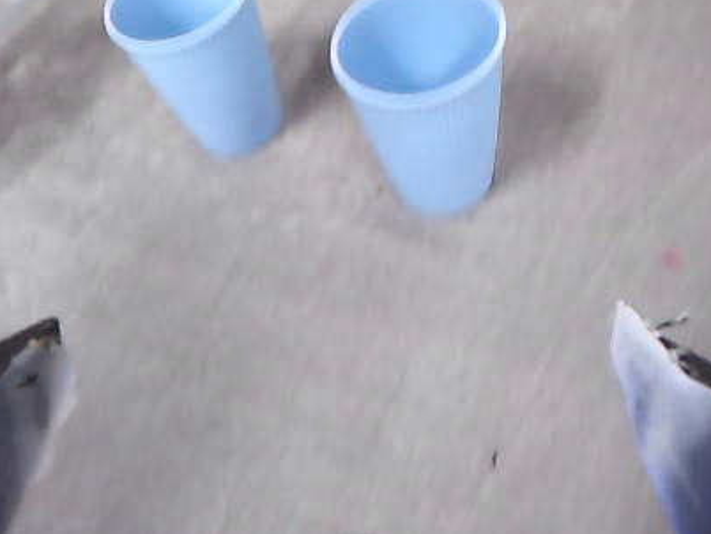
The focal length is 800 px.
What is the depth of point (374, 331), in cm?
40.4
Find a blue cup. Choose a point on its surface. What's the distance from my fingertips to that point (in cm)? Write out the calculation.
Where the fingertips would meet: pixel (349, 342), depth ≈ 13.4 cm
Blue cup: pixel (181, 13), depth ≈ 46.6 cm
Forward = object depth - fingertip depth = 46.6 - 13.4 = 33.2 cm
Right of the fingertips ≈ -9.8 cm
Down from the fingertips ≈ -12.8 cm
Total distance = √(forward² + right² + down²) = √(33.2² + (-9.8)² + (-12.8)²) = 36.9 cm
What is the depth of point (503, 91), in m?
0.479
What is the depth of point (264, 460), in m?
0.377
